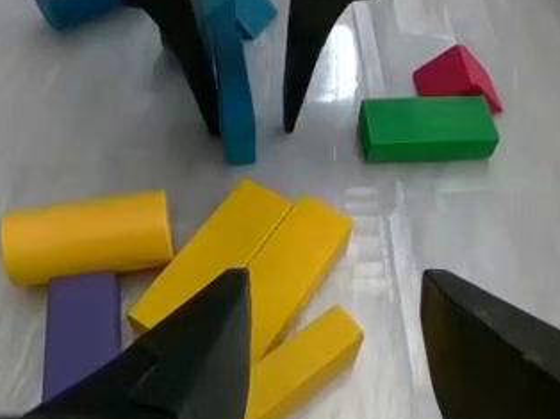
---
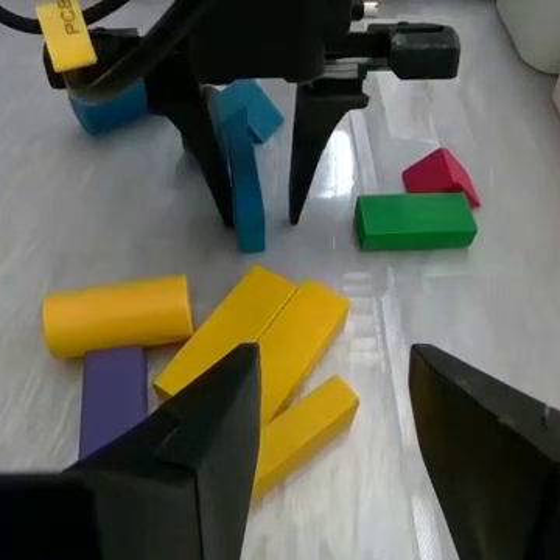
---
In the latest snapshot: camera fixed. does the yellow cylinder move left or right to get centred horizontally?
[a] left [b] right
b
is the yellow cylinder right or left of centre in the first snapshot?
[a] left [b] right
a
